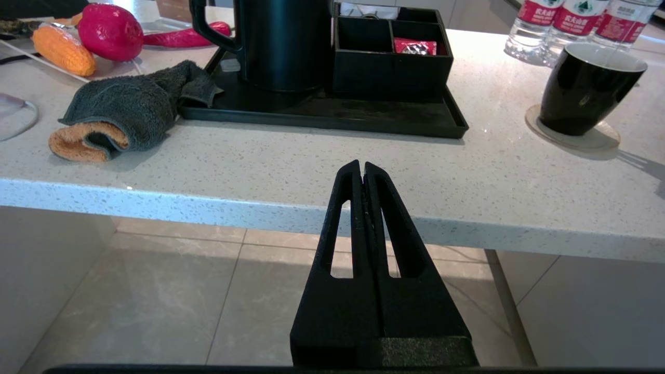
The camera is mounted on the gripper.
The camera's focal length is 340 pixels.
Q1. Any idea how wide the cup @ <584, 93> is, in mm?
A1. 86 mm

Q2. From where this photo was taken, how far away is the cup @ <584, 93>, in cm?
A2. 40.9 cm

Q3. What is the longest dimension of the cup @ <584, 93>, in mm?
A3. 127 mm

